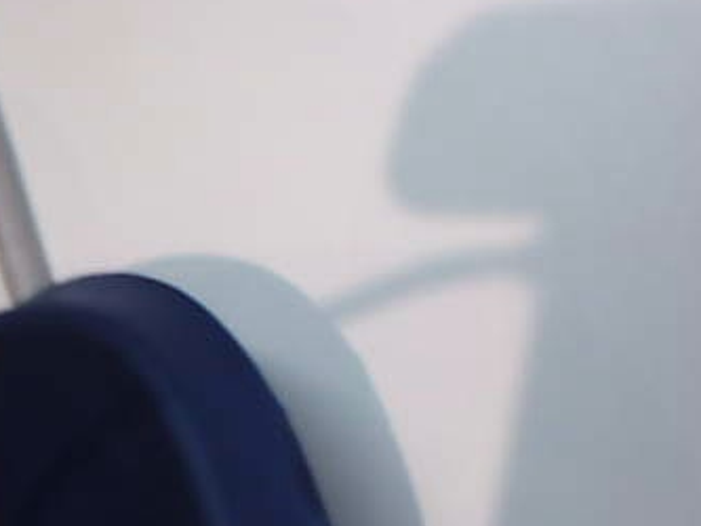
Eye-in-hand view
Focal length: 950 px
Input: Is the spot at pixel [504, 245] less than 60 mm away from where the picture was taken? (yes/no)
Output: No.
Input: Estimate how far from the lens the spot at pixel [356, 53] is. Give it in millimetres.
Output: 152 mm.
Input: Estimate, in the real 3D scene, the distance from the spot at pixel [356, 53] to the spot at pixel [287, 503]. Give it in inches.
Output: 2.8 in.
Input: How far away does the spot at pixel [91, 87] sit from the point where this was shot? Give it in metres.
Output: 0.173 m.
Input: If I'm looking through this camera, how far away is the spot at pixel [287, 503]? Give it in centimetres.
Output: 12.5 cm.
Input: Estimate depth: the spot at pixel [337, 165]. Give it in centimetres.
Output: 15.1 cm.
